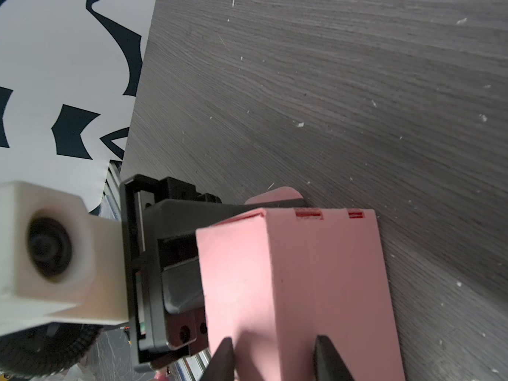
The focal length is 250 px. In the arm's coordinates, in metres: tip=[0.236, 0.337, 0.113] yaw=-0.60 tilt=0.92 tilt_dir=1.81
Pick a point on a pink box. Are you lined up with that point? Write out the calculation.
Pink box: at (293, 270)
Spot straight below the gripper: (273, 349)
Gap right in the picture: about 0.008 m
Gap up in the picture: about 0.029 m
Picture right, in the arm's axes = (cos(yaw), sin(yaw)) = (cos(-0.60), sin(-0.60)) = (0.825, -0.565)
Picture up, in the arm's axes = (-sin(yaw), cos(yaw)) = (0.565, 0.825)
Move = gap right * picture right + gap up * picture up = 0.008 * (0.825, -0.565) + 0.029 * (0.565, 0.825) = (0.023, 0.019) m
Target = tip + move = (0.236, 0.337) + (0.023, 0.019) = (0.259, 0.356) m
Length of the move = sqrt(0.023^2 + 0.019^2) = 0.030 m
Lined up (within 0.02 m)? 0.030 >= 0.02, so no
